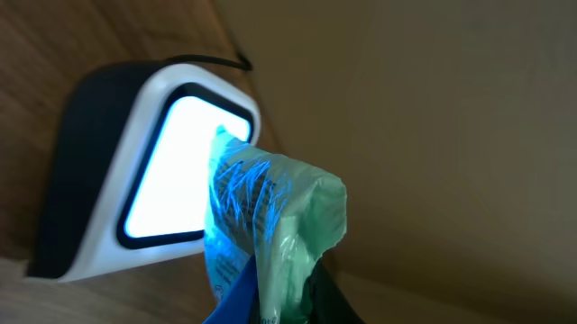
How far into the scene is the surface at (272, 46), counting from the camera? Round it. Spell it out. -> Eleven inches.
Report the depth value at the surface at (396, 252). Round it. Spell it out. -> Twenty-one inches.
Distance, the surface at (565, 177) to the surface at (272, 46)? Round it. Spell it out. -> Twelve inches.
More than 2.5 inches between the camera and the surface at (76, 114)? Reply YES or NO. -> YES.
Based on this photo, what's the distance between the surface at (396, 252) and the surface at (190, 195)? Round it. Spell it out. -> Nineteen inches.
